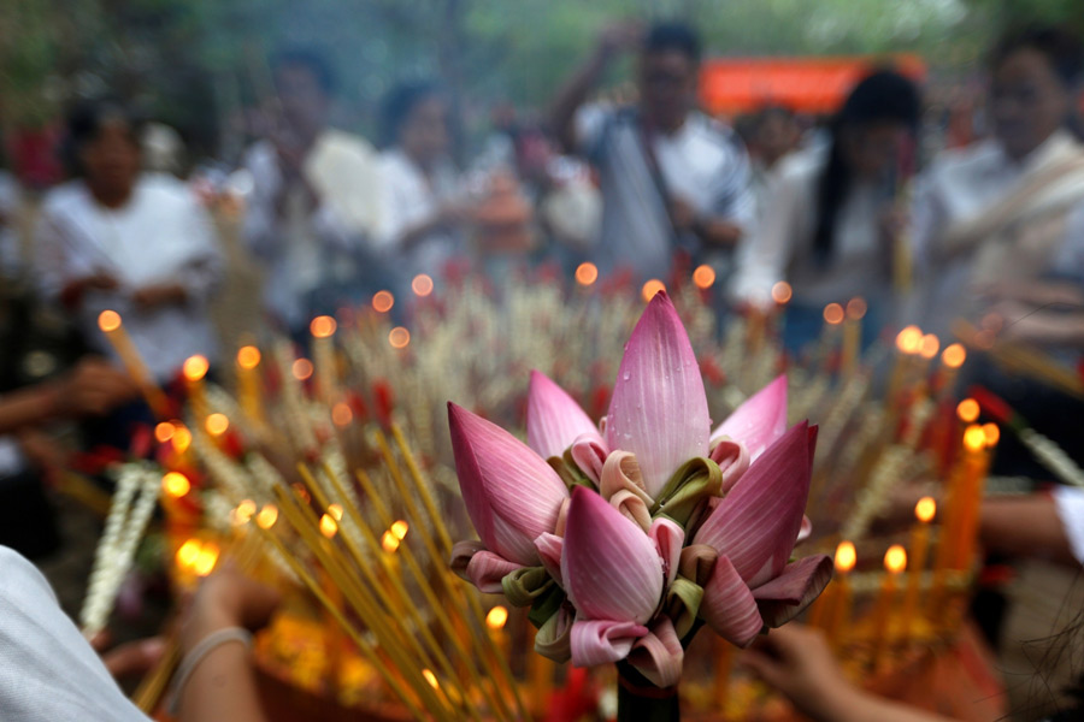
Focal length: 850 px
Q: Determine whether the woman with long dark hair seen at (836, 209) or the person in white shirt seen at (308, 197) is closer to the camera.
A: woman with long dark hair
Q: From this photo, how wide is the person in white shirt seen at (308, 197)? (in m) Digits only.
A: 0.40
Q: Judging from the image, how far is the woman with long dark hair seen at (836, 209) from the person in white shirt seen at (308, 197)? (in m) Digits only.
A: 1.51
